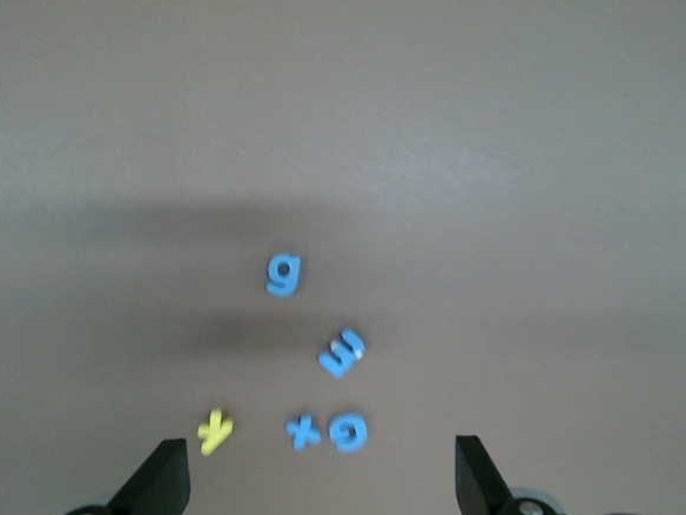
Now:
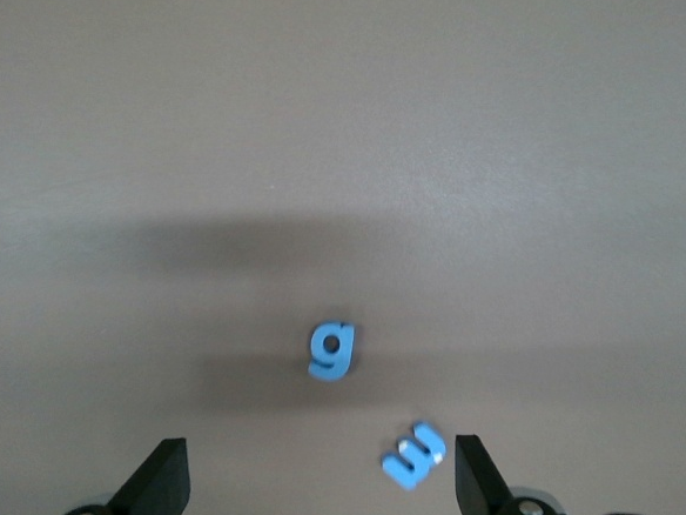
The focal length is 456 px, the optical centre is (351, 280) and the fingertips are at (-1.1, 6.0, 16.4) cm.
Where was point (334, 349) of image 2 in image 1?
[285, 273]
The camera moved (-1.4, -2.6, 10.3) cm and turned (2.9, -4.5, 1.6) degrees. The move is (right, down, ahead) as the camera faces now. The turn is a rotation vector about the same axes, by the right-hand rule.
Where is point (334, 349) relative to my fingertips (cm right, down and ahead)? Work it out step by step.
Match in image 1: (285, 273)
Lens distortion: small
Without the rotation = (285, 273) rotated by (-2.9, 4.5, -1.6) degrees = (321, 297)
Disparity in y = 297 - 349 = -52 px
Pixels from centre = 297 - 280 = 17 px
Depth = (focal length * move down - pixels from centre * move ahead) / disparity = (456 * (-2.6) - 17 * 10.3) / (-52) = (-1185.6 - 175.1) / (-52) = -1360.7 / (-52) = 26.2 cm
Right of the camera = (x - centre x) * depth / focal length = (334 - 351) * 26.2 / 456 = -1.0 cm
Down from the camera = (y - centre y) * depth / focal length = (349 - 280) * 26.2 / 456 = 4.0 cm
From the fingertips = (right, down, depth) - fingertips = (-1.0, 4.0, 26.2) - (-1.1, 6.0, 16.4) = (0.1, -2.0, 9.8) cm
Would the fingertips close on that exact spot? no
